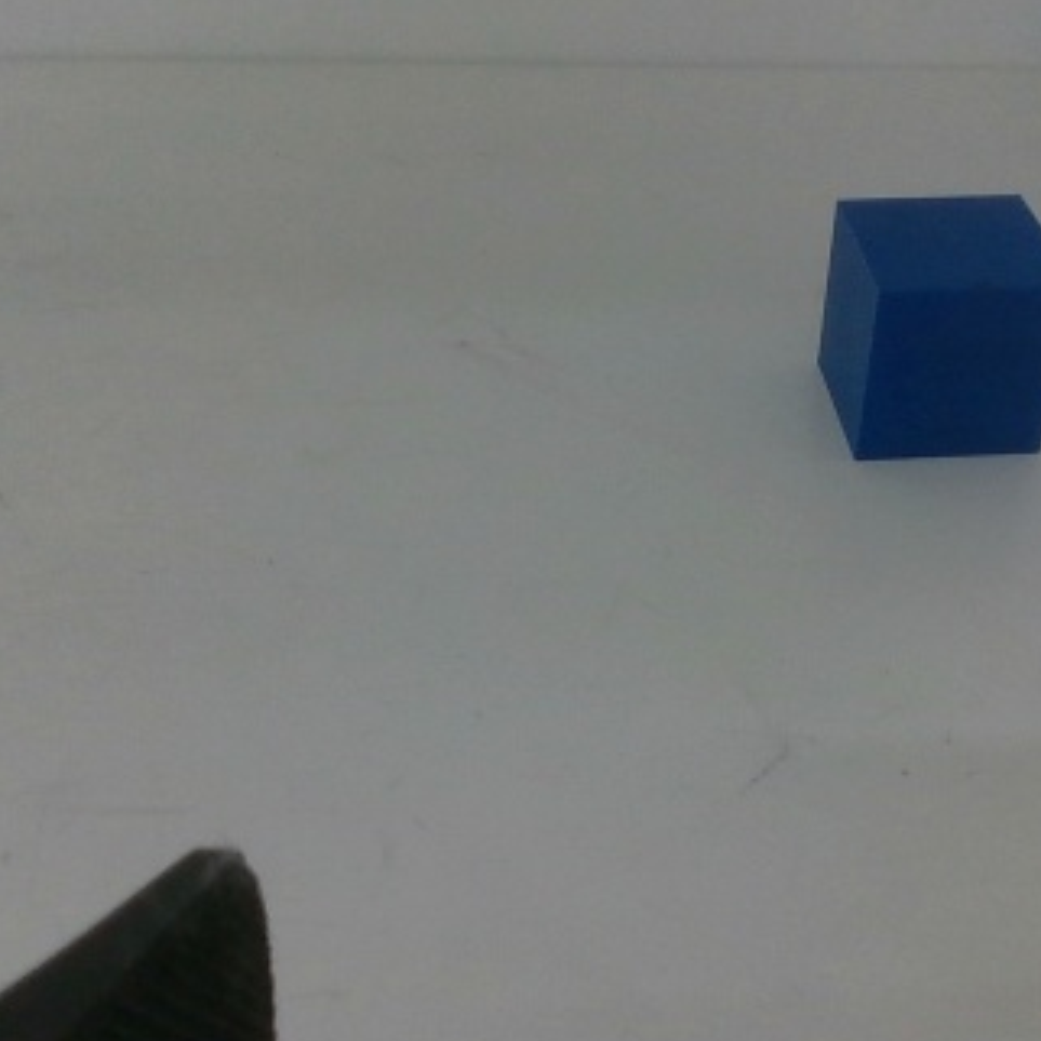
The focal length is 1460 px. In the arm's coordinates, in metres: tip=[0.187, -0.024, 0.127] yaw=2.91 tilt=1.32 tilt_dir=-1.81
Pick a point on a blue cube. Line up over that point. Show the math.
Blue cube: pixel (942, 322)
Spot straight below the gripper: below the image
Gap right in the image ≈ 0.068 m
Gap up in the image ≈ 0.250 m
Image right, in the arm's axes = (cos(yaw), sin(yaw)) = (cos(2.91), sin(2.91)) = (-0.973, 0.230)
Image up, in the arm's axes = (-sin(yaw), cos(yaw)) = (-0.230, -0.973)
Move = gap right × image right + gap up × image up = 0.068 × (-0.973, 0.230) + 0.250 × (-0.230, -0.973) = (-0.124, -0.228) m
Target = tip + move = (0.187, -0.024) + (-0.124, -0.228) = (0.063, -0.252) m
Distance to move = √((-0.124)² + (-0.228)²) = 0.260 m
Lined up to begin with (within 0.02 m)? 0.260 ≥ 0.02, so no
